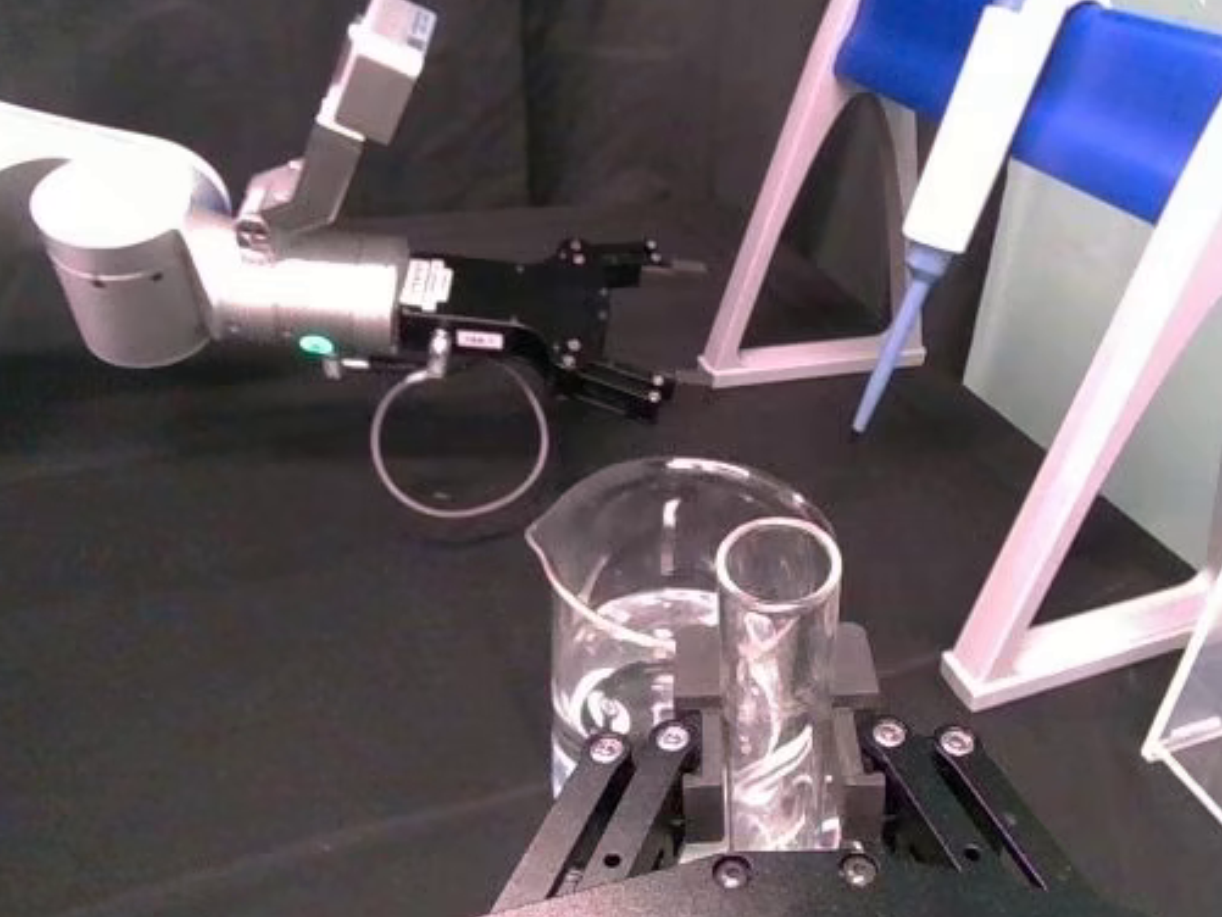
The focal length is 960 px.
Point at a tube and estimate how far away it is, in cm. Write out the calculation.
Location: (779, 564)
Edges: (723, 684), (830, 684)
Span in pixels = 830 - 723 = 107 px
True span: about 1.6 cm
Distance from the camera = focal length * true span / span in pixels = 960 * 1.6 / 107 = 14.4 cm
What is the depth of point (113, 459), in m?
0.510
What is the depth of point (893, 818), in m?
0.134
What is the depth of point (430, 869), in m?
0.327
